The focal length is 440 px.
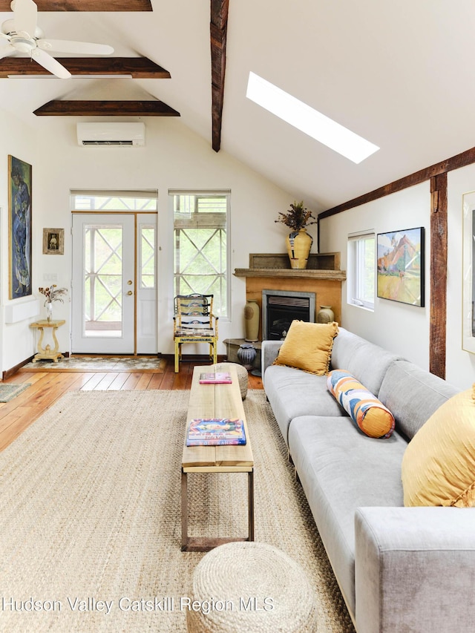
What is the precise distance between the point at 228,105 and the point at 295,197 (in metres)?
2.03

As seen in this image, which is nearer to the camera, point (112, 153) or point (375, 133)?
point (375, 133)

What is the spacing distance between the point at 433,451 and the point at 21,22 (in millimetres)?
3064

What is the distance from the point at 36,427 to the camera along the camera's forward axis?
11.3ft

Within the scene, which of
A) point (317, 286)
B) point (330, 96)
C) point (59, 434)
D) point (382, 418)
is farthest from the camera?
point (317, 286)

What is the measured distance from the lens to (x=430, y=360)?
2811 mm

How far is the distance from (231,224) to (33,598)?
4.78 meters

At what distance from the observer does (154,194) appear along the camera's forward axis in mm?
5898

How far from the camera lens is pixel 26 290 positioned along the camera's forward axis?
542 centimetres

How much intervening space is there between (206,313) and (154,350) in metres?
0.98

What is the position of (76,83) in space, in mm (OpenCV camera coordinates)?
(-1887, -2725, 5152)

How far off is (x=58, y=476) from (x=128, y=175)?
422 cm

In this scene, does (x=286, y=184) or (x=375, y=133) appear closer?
(x=375, y=133)

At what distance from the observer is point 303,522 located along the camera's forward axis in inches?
86.6

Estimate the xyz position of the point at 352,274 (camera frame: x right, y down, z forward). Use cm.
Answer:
(125, -46, 477)

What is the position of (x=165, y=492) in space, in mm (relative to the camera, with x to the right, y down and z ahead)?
(-408, 992, 2486)

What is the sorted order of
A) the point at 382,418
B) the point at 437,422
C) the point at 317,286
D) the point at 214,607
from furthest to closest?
the point at 317,286 → the point at 382,418 → the point at 437,422 → the point at 214,607

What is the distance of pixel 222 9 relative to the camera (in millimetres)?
2393

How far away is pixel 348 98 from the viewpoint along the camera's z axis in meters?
2.65

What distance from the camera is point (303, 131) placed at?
358 centimetres

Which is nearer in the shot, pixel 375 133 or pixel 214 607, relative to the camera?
pixel 214 607

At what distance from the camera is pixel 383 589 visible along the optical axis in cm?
116

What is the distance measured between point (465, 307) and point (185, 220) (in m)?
4.17
